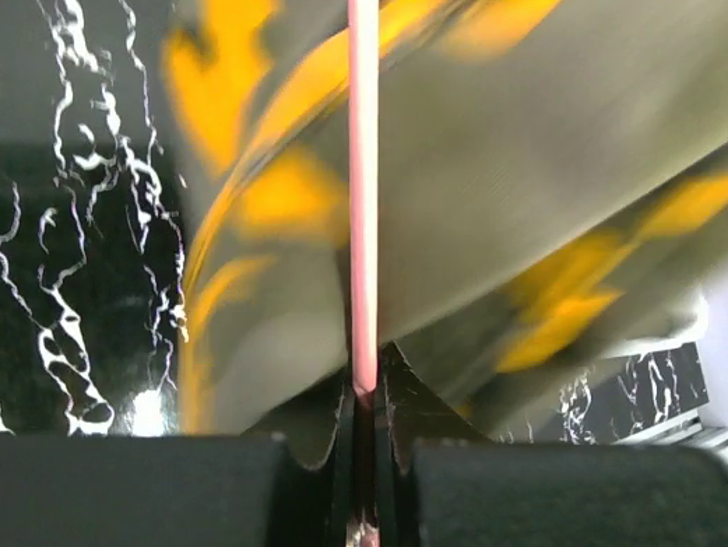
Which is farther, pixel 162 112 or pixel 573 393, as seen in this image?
pixel 573 393

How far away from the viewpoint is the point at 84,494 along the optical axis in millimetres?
32

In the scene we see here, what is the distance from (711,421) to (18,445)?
0.873 meters

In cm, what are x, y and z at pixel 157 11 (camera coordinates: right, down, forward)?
(-15.8, -20.0, 41.7)

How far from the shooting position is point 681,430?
2.197 ft

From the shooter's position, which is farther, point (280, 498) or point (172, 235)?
point (172, 235)

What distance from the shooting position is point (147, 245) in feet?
1.239

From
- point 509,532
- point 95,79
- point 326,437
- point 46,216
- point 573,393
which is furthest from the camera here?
point 573,393

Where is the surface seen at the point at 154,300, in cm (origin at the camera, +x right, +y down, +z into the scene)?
(-14.2, 1.8, 37.2)

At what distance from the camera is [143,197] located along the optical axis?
0.383 meters

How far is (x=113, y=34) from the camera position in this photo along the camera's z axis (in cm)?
39.6

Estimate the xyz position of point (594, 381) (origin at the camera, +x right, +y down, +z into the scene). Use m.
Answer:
(0.255, 0.119, 0.594)

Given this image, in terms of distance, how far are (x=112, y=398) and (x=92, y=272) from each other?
8.2 cm

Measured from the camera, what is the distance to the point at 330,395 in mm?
98

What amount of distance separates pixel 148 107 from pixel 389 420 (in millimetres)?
378

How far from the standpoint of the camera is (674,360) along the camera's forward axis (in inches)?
26.88

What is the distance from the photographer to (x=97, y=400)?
0.342 m

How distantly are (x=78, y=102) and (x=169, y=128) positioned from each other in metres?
0.060

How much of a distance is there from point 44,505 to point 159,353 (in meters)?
0.358

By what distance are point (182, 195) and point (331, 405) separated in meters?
0.339

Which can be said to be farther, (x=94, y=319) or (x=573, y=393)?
(x=573, y=393)

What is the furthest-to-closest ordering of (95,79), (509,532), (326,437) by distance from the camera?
(95,79) → (326,437) → (509,532)

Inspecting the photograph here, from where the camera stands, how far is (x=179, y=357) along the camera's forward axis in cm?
37.3
